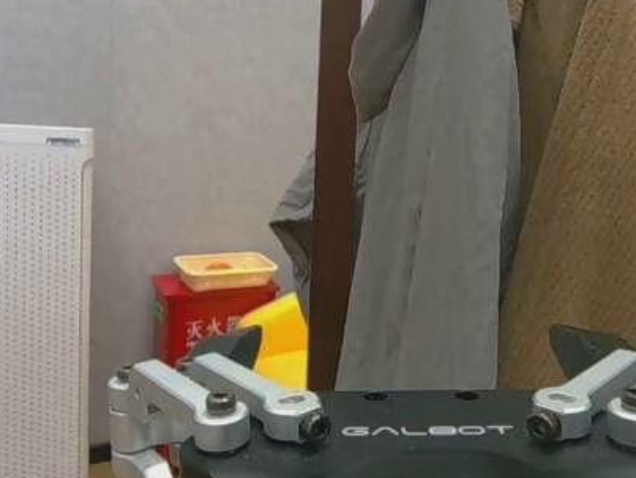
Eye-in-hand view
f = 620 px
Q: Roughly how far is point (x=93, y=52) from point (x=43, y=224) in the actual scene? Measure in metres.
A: 0.61 m
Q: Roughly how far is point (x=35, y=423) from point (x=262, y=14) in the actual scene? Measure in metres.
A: 1.36 m
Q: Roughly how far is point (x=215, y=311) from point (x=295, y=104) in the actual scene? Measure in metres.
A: 0.75 m
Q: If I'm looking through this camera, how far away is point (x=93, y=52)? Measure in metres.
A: 1.87 m
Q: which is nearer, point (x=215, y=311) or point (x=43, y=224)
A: point (x=43, y=224)
